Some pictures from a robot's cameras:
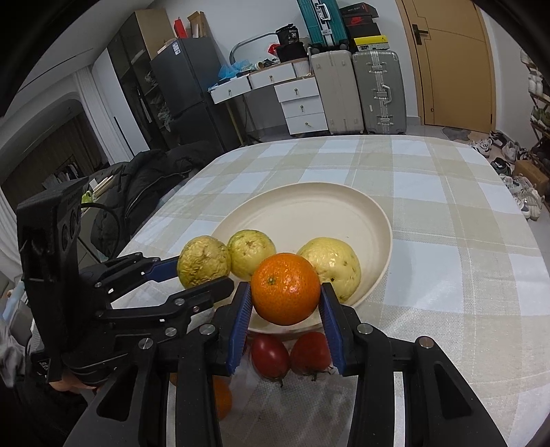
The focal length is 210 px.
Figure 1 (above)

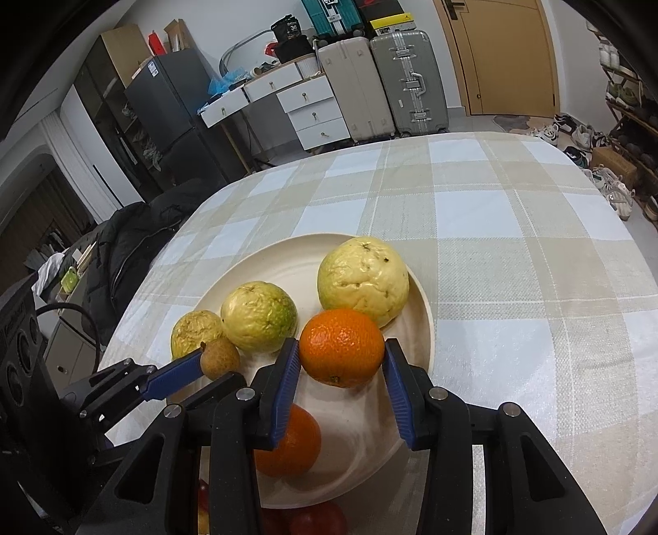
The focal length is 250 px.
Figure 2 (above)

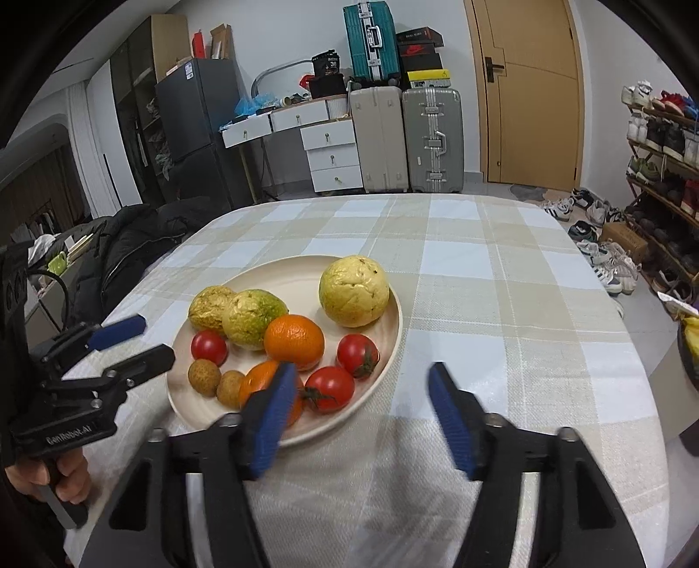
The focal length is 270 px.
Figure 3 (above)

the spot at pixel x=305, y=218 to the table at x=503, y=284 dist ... 322 millimeters
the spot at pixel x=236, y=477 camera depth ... 50 millimeters
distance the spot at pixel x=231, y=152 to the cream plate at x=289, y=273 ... 2094 millimeters
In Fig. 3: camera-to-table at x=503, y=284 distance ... 235 millimeters
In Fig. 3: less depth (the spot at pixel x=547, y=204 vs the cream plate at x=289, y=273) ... the cream plate at x=289, y=273
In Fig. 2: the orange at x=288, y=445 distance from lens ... 97 millimeters
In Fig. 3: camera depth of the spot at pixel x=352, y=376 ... 168 millimeters
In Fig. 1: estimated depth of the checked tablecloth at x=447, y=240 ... 172 millimeters
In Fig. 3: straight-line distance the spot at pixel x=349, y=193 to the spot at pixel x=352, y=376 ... 1809 millimeters
